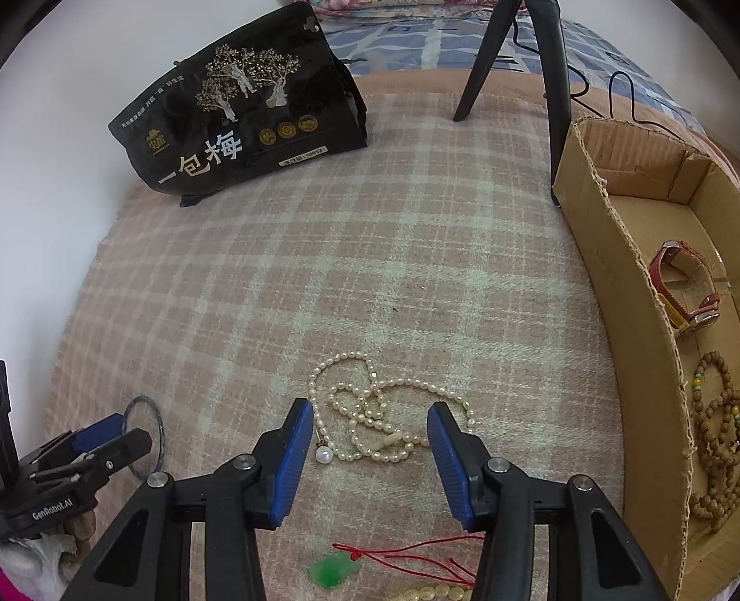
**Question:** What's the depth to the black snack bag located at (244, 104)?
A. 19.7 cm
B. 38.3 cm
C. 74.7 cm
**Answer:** A

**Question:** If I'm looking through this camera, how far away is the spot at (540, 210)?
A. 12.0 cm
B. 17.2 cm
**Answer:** B

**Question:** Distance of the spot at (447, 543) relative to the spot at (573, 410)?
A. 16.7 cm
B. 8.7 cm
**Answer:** B

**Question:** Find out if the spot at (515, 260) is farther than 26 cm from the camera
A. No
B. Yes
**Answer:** A

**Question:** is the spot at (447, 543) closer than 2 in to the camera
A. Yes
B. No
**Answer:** B

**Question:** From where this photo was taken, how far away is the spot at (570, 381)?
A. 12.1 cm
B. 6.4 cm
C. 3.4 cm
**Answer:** A

